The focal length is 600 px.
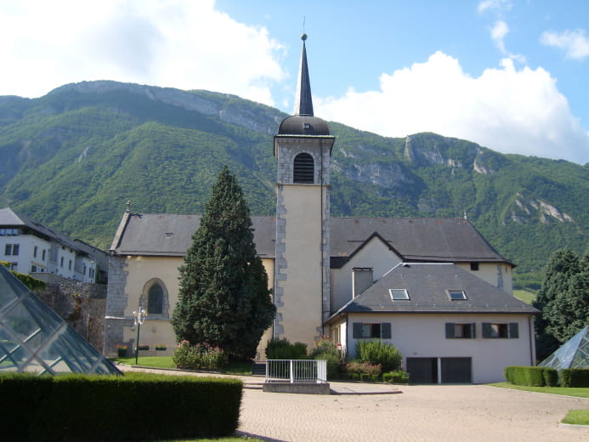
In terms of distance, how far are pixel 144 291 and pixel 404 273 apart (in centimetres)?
1756

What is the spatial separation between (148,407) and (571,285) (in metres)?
39.1

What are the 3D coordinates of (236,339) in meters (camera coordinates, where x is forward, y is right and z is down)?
(31.72, -3.06, 6.27)

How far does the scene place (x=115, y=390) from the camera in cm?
1127

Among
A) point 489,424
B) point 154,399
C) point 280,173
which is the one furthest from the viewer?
point 280,173

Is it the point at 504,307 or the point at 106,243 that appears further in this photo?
the point at 106,243

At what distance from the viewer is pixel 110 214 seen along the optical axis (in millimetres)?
79438

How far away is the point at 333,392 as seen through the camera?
2316 cm

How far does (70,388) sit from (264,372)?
63.1ft

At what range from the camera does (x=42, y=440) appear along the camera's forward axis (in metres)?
10.5

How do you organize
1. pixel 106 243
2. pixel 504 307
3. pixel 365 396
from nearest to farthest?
pixel 365 396
pixel 504 307
pixel 106 243

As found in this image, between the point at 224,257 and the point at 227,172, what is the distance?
5.71 m

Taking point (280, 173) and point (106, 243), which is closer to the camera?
point (280, 173)

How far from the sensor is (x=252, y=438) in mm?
11891

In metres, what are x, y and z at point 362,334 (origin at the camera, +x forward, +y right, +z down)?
(31.25, 3.54, 5.91)

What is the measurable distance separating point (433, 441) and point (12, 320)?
8.99m

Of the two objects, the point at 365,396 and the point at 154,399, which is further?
the point at 365,396

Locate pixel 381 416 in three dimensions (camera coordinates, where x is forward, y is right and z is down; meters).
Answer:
(16.48, 2.38, 5.36)

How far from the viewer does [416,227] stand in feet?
142

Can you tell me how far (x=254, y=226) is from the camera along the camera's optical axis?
43750 mm

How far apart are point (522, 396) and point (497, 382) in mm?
9131

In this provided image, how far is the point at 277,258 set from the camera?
119 feet

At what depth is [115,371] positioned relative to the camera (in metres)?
13.7
